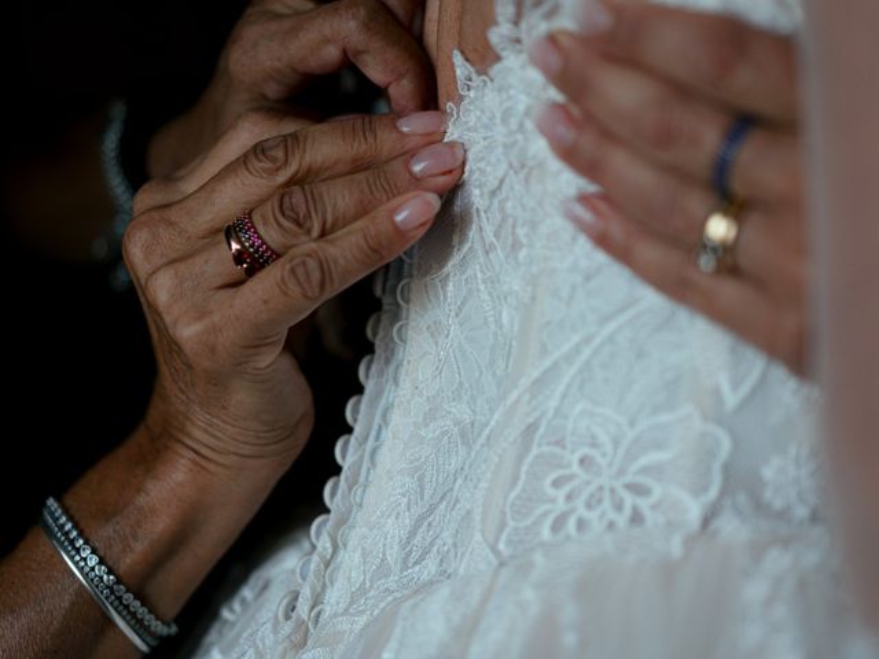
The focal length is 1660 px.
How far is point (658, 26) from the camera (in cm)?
38.5
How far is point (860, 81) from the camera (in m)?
0.350
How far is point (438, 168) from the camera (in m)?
0.462
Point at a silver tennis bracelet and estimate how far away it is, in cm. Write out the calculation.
Pixel: (103, 581)
Edge pixels: (43, 508), (157, 644)
Apparent size = √((157 − 43)² + (644 − 508)²) = 177 px
Real size ≈ 5.9 cm
Depth = focal length × real size ÷ apparent size = 1660 × 5.9 ÷ 177 = 55.3 cm
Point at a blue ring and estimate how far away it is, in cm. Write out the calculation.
Pixel: (729, 155)
Edge pixels: (717, 194), (743, 116)
Apparent size = √((743 − 717)² + (194 − 116)²) = 82 px
Real size ≈ 1.9 cm
Depth = focal length × real size ÷ apparent size = 1660 × 1.9 ÷ 82 = 38.5 cm
